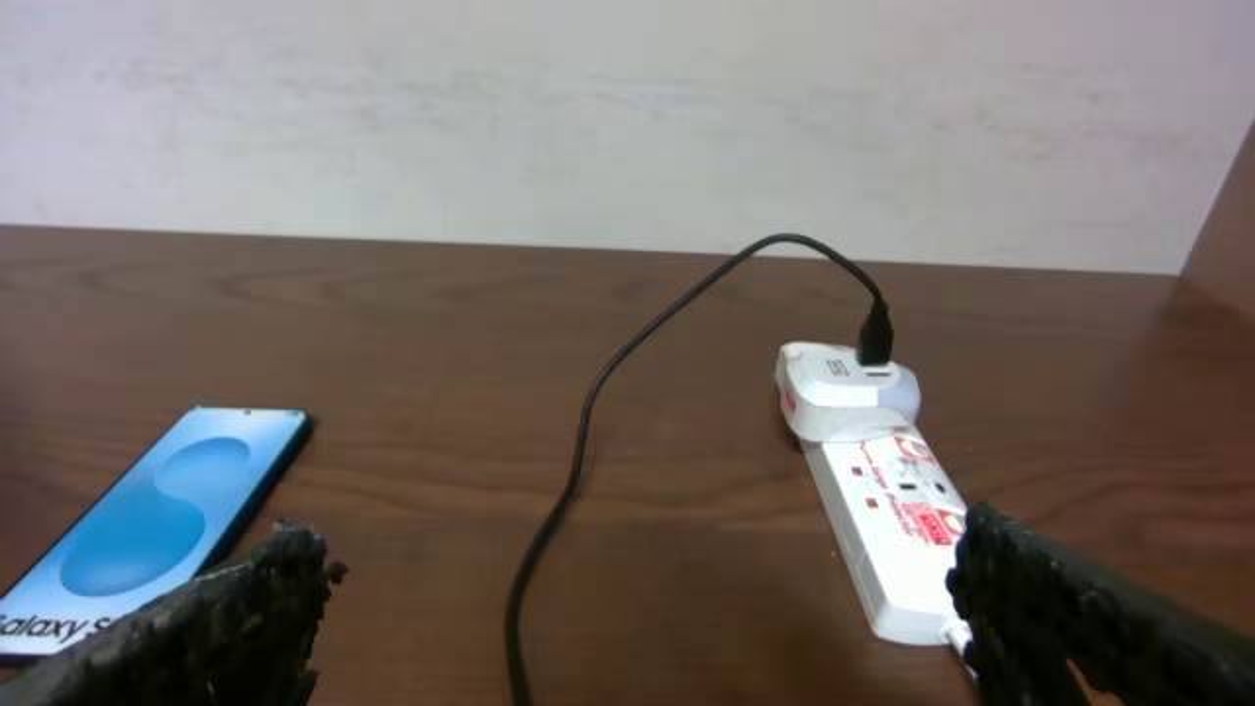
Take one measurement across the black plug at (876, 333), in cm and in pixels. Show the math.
Physical span ~ 3.4 cm
Edge pixels: (872, 365), (881, 300)
Span in pixels = sqrt((881 - 872)**2 + (365 - 300)**2) = 66 px
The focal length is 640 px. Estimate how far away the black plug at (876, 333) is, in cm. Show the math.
Distance = focal length * physical span / span in pixels = 640 * 3.4 / 66 = 33.0 cm
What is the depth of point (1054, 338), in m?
0.499
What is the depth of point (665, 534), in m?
0.313
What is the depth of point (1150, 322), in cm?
52.9
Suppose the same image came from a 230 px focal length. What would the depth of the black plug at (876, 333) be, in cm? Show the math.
Distance = focal length * physical span / span in pixels = 230 * 3.4 / 66 = 11.8 cm
